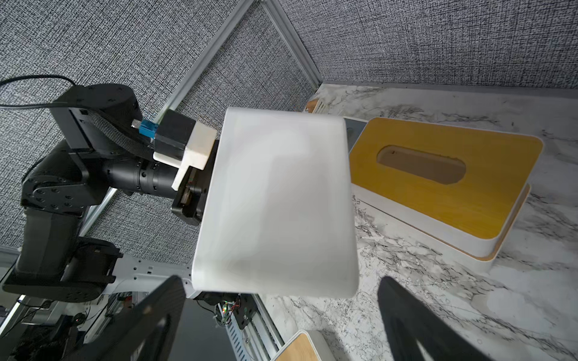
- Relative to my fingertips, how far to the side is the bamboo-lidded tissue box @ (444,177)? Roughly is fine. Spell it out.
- Right: twenty-one centimetres.
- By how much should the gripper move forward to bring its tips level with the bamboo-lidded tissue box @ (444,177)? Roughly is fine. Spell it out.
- Seventeen centimetres.
